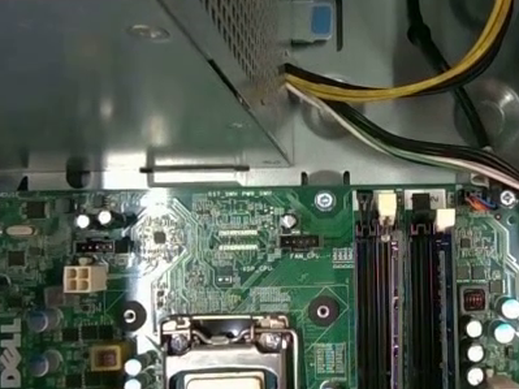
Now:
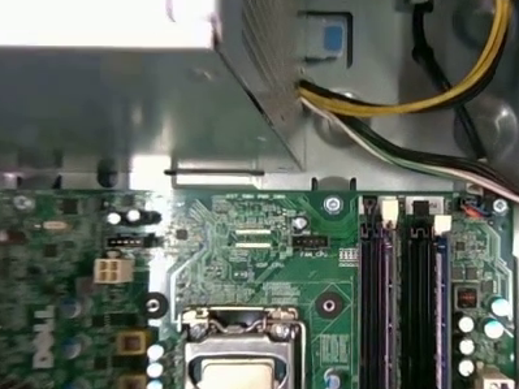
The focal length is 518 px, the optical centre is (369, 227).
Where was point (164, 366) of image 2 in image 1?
[143, 382]
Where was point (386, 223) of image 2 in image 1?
[384, 219]
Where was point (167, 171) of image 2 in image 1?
[142, 168]
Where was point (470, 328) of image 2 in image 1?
[478, 332]
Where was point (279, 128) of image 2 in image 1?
[257, 113]
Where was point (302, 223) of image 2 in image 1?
[291, 221]
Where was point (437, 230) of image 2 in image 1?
[440, 226]
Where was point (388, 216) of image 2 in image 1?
[385, 212]
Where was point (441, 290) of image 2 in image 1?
[446, 292]
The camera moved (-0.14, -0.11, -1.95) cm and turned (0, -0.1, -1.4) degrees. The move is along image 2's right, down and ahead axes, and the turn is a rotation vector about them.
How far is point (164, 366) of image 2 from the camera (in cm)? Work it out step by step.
In image 1: (143, 382)
Lens distortion: small
Corrected for the turn = (143, 382) rotated by (0, 0.1, 1.4) degrees = (140, 376)
Shift in x = 140 - 164 = -24 px
Pixels from centre = 140 - 369 = -229 px
Depth = (focal length · move right - pixels from centre · move ahead) / shift = (518 · (-0.14) - (-229) · (-1.95)) / (-24) = (-72.52 - 446.55) / (-24) = -519.07 / (-24) = 21.6 cm
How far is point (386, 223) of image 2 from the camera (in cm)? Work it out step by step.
In image 1: (384, 219)
Lens distortion: small
Corrected for the turn = (384, 219) rotated by (0, 0.1, 1.4) degrees = (385, 219)
Shift in y = 219 - 223 = -4 px, too small to triangulate
Depth ≈ 21.2 cm
